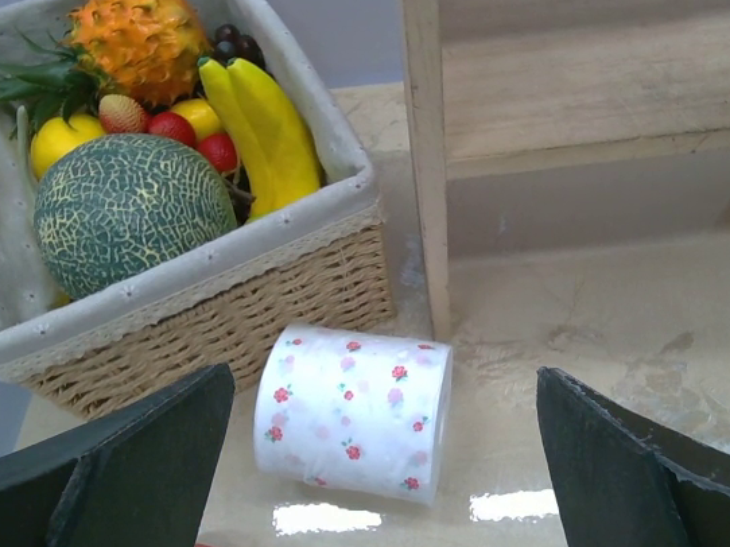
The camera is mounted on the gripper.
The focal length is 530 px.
**If the robot exchanged the positions of the cream-wrapped roll and the red fruit at [167, 124], would the red fruit at [167, 124] appear on the left or right of the cream-wrapped roll?**
Right.

**If the cream-wrapped roll and the red fruit at [167, 124] traded places in a tray, with the cream-wrapped roll moving to where the red fruit at [167, 124] is, which way in the image would the cream-wrapped roll move, right or left?**
Left.

**Picture a shutter sliding down over the image from the top. Which gets covered first: the red fruit at [167, 124] or the cream-wrapped roll?**
The red fruit.

